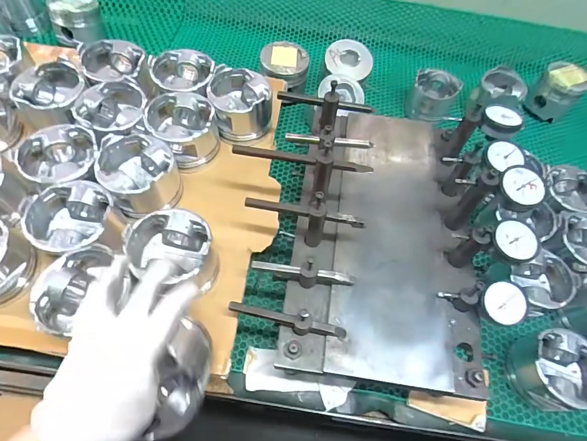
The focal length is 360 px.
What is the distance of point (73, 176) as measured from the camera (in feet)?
1.557

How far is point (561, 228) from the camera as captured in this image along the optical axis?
62.8 centimetres

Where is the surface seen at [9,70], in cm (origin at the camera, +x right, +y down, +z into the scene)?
(-45.2, -23.8, 57.6)

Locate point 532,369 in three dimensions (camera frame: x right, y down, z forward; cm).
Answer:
(34.0, 21.1, 51.4)

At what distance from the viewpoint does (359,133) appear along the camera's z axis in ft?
2.036

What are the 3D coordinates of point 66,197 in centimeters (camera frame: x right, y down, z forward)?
(-29.3, -3.0, 46.7)

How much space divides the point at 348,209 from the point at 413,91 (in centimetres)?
44.4

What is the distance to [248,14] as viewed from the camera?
95.7cm

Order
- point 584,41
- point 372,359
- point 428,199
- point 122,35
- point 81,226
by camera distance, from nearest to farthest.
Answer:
point 372,359, point 81,226, point 428,199, point 584,41, point 122,35

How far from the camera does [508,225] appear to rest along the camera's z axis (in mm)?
449

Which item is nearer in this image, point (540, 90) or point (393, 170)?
point (393, 170)

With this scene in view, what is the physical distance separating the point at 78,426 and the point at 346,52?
78.7 cm

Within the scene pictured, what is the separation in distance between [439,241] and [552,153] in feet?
3.803

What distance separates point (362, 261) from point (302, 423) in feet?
2.925

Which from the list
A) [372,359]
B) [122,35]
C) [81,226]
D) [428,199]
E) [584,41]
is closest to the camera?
[372,359]

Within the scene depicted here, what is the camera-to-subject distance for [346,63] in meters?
0.790

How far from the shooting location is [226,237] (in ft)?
1.714

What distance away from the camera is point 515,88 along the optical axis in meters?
0.810

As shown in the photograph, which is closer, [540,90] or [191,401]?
[191,401]

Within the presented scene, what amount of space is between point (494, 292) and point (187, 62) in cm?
58.9

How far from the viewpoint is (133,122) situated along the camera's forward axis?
526 millimetres

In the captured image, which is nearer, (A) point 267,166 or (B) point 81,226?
(B) point 81,226

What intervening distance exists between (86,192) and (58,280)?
0.393 ft
